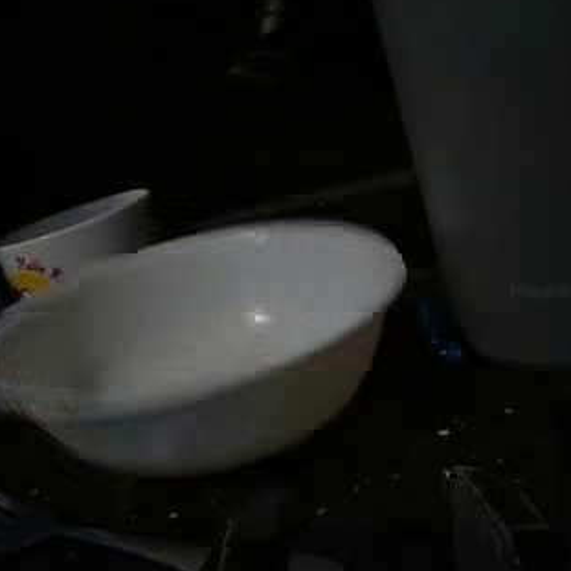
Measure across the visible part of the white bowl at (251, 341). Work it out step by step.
Actual span ≈ 14.0 cm
Opposite edges: (0, 407), (392, 304)
Span in the image = √((392 − 0)² + (407 − 304)²) = 405 px
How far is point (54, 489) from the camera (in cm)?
28.5
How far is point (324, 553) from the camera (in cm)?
20.6
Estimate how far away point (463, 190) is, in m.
0.253
